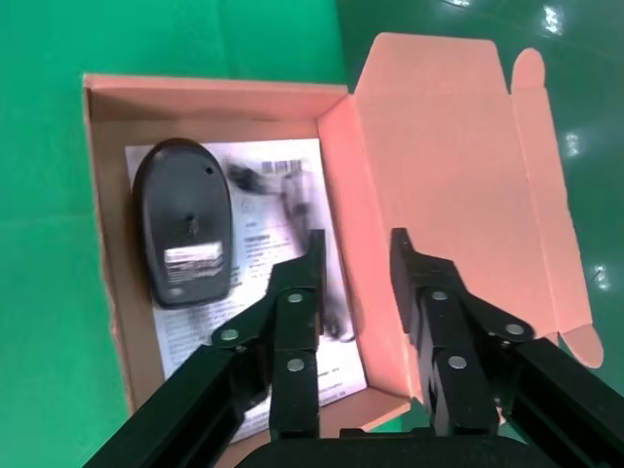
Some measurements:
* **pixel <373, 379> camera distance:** 33.4 cm.
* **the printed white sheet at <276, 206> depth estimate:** 32.6 cm.
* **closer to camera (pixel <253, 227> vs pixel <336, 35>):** Pixel <253, 227>.
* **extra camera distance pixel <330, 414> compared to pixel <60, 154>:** 4.0 cm.
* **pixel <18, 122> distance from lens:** 25.9 cm.
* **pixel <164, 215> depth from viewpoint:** 26.9 cm.
